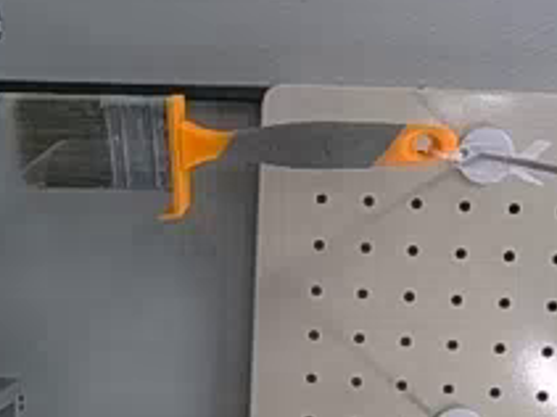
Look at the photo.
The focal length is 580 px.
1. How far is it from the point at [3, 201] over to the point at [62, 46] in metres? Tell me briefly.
About 0.118 m.
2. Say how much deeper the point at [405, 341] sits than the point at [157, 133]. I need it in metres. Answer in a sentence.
It's 0.064 m deeper.
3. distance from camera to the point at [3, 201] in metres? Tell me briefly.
0.408 m.
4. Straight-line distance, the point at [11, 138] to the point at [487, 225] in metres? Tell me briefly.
Around 0.274 m, point to point.
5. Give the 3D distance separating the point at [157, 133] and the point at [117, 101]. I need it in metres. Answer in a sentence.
The distance is about 0.025 m.
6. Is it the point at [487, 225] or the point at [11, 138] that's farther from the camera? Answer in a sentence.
The point at [487, 225] is more distant.
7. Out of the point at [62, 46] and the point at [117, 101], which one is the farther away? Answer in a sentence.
I'd go with the point at [62, 46].
